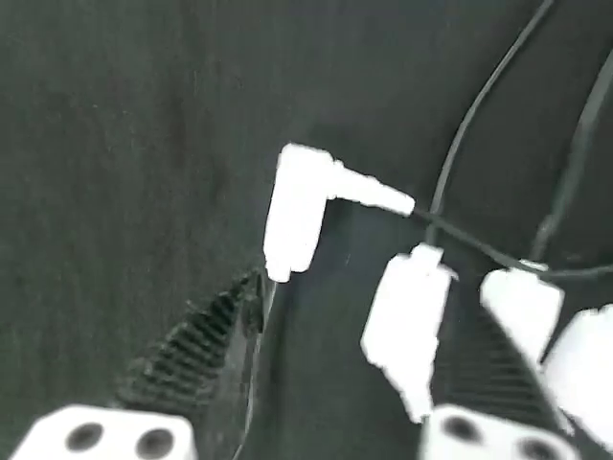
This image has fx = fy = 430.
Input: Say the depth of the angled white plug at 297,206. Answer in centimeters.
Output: 18.1 centimeters
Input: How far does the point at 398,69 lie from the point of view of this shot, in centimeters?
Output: 19.1 centimeters
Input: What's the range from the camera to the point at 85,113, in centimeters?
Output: 19.2 centimeters
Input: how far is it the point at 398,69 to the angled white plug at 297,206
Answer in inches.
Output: 3.0 inches
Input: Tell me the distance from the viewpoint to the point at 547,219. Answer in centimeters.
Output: 21.3 centimeters
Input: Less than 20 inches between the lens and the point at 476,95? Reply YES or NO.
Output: YES
